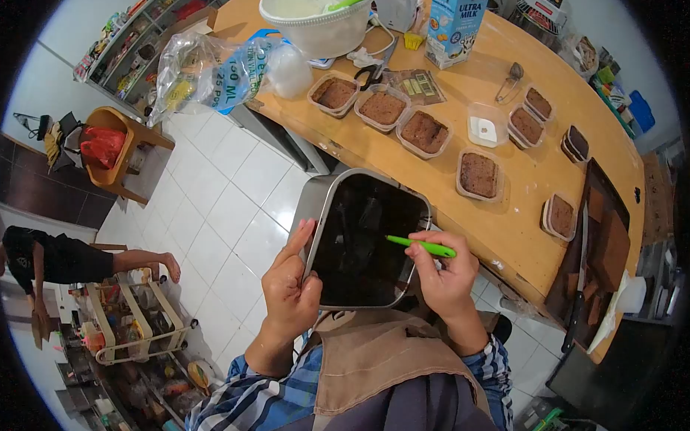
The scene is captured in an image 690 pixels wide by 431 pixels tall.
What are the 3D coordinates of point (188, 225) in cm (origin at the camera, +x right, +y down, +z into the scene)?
(-102.8, 6.2, 124.3)

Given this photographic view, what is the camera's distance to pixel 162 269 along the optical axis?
118.5cm

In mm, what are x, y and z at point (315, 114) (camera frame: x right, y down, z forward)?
(-54, -186, 391)

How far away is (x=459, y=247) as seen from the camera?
0.203 m

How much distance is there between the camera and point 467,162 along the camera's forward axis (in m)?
0.295

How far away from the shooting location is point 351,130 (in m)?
0.376

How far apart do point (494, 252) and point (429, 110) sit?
0.254 m

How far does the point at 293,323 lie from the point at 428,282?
0.505 ft

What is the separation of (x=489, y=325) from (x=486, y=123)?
1.695ft

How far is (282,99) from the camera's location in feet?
1.334

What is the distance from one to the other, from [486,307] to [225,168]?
168.7 centimetres

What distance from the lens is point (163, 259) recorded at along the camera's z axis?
119.6cm

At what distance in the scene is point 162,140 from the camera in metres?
1.370

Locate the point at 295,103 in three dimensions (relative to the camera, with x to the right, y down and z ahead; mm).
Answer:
(-97, -219, 401)

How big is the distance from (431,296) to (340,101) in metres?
0.319

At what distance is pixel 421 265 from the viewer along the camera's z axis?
0.760ft

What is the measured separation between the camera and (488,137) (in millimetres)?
335
